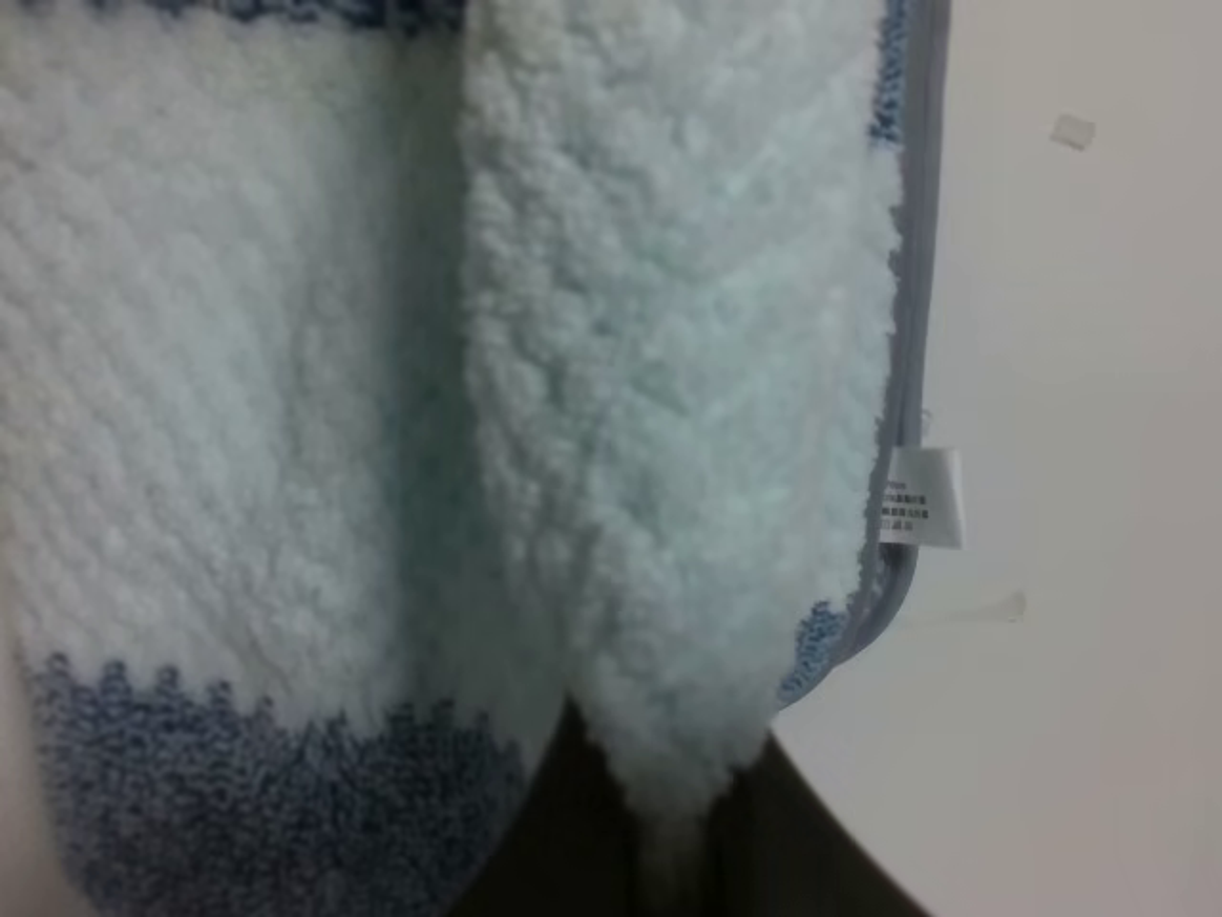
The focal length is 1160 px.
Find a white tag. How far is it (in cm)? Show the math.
Location: (923, 501)
Endpoints: (922, 544), (926, 449)
Apparent size = √((926 - 922)² + (544 - 449)²) = 95 px
Actual size ≈ 2.2 cm
Distance from the camera = focal length · actual size / apparent size = 1160 · 2.2 / 95 = 26.9 cm
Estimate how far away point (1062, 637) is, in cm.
28.7
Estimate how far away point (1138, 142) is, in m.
0.251
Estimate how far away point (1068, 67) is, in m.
0.239
